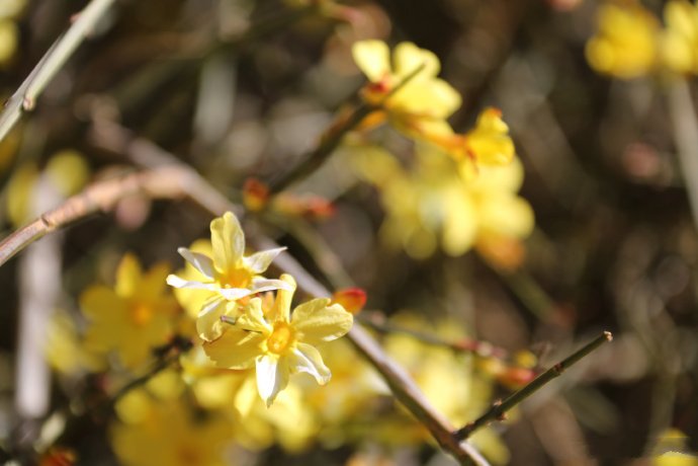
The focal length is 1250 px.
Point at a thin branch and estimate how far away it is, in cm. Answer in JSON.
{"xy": [303, 283], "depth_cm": 23.6}
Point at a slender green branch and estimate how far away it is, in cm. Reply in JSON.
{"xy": [530, 388], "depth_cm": 19.7}
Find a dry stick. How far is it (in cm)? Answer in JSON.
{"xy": [338, 136], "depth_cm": 23.6}
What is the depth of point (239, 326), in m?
0.197
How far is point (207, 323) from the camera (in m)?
0.196
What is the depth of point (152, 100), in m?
0.338
